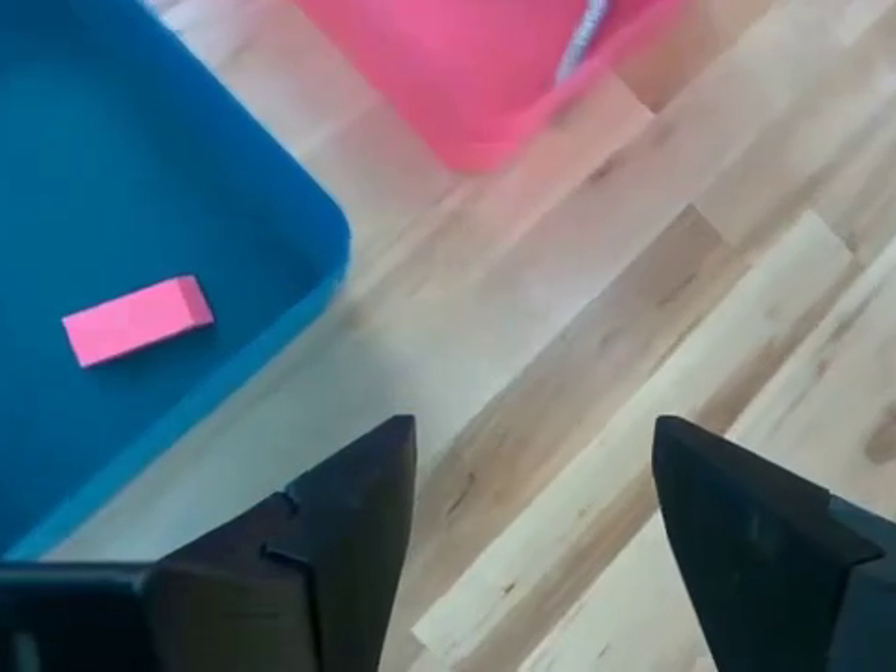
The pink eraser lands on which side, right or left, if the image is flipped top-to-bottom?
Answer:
left
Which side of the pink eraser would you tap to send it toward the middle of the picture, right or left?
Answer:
left
